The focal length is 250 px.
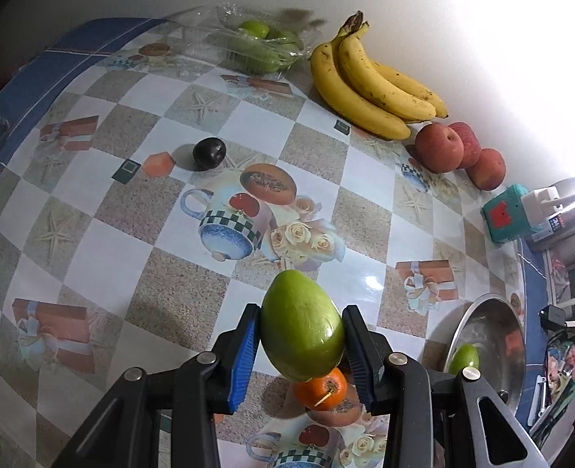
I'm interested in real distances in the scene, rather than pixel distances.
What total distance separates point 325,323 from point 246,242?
0.379 feet

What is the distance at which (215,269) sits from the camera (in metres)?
0.188

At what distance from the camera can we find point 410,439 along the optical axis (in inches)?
1.57

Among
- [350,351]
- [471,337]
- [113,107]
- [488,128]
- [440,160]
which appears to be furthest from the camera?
[488,128]

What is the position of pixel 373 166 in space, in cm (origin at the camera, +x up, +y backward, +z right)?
(8.0, -27.8, 10.1)

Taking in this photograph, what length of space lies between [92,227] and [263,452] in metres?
0.227

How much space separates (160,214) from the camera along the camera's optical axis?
0.189 metres

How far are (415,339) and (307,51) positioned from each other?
0.362 m

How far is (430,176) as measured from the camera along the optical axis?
1.032 ft

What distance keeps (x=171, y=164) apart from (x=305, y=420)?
0.247 metres

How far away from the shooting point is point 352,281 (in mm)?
217

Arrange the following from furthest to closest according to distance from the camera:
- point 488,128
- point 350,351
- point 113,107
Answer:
point 488,128, point 113,107, point 350,351

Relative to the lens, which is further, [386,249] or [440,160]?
[440,160]

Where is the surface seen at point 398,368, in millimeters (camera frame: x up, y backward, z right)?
(-44, -68, 36)

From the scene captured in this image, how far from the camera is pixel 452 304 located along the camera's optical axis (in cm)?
24.3

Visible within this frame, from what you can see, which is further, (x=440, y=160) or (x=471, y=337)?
(x=440, y=160)

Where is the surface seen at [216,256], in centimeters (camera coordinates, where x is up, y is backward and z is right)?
(-1.7, -19.2, -5.6)

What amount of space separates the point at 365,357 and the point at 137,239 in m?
0.182

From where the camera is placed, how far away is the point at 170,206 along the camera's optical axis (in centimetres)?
19.4

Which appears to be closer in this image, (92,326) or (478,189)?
(92,326)

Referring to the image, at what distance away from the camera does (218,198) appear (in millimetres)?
209

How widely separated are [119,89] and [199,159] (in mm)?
171

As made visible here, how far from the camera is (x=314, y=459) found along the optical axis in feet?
0.474
